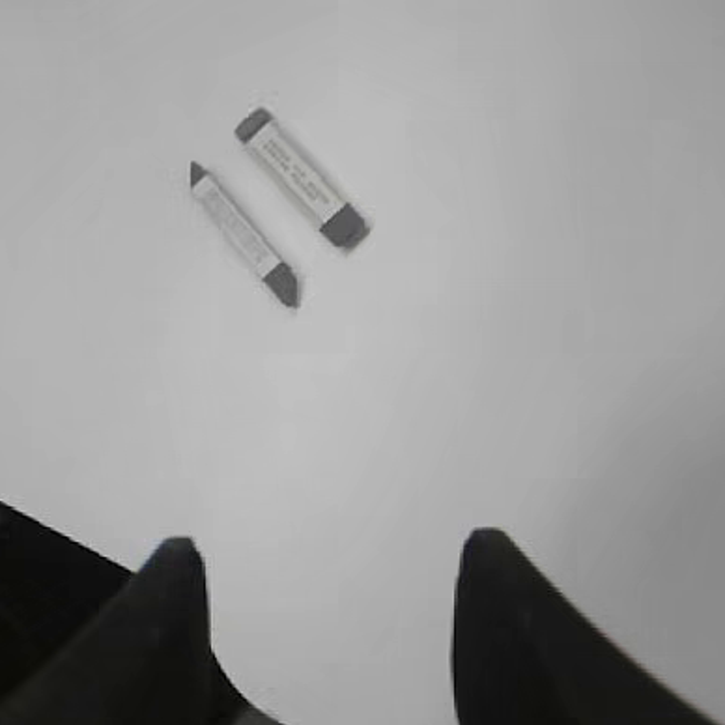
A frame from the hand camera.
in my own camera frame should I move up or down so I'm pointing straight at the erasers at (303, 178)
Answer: up
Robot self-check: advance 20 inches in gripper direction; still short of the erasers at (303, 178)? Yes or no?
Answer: no
